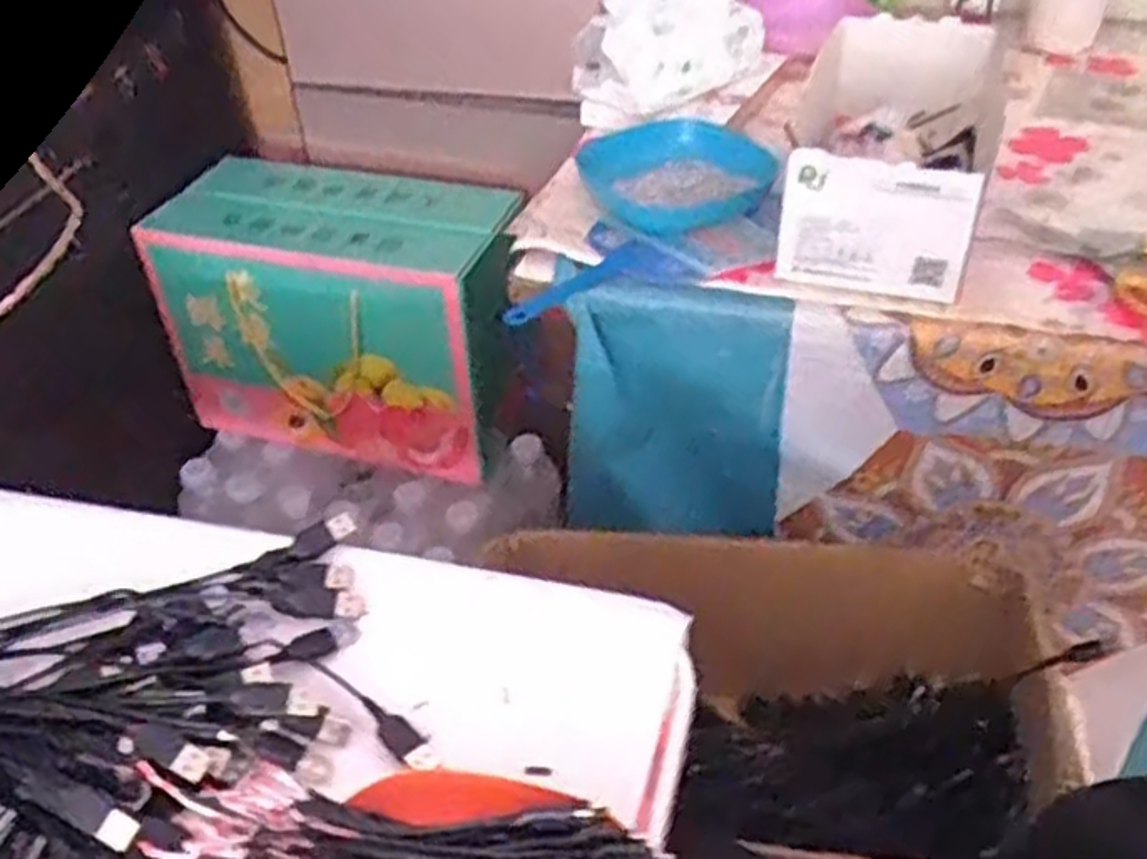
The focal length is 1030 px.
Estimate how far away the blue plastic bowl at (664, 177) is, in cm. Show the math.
Edges: (593, 199), (768, 148)
True size ≈ 13.8 cm
Size in the image = sqrt((768 - 593)^2 + (199 - 148)^2) = 182 px
Distance from the camera = focal length * true size / size in the image = 1030 * 13.8 / 182 = 78.1 cm
